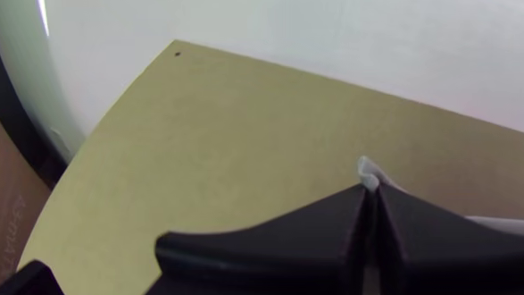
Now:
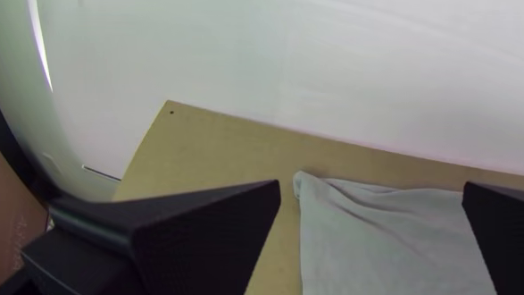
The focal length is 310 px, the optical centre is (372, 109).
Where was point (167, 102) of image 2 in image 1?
[174, 42]
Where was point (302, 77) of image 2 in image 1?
out of view
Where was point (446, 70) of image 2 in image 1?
out of view
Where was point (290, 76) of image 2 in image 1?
out of view
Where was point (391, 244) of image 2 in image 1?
hidden
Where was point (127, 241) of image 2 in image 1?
on the gripper
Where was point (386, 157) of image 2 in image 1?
[493, 131]
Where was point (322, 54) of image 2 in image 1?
out of view
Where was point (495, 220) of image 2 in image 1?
on the gripper
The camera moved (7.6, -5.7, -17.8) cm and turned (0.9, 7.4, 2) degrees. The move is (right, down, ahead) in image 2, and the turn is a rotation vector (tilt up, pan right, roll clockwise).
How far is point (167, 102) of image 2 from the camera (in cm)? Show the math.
Match in image 1: (174, 42)
Lens distortion: too large to triangulate
Depth: about 46.4 cm
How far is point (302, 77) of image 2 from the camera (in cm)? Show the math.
Match in image 1: out of view, so can't triangulate
Depth: about 45.8 cm
